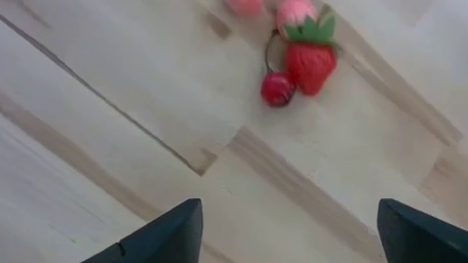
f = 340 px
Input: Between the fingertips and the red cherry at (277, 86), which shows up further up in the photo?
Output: the red cherry at (277, 86)
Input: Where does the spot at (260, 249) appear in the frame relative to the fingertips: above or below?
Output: below
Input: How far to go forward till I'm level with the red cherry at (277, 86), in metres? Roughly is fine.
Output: 0.11
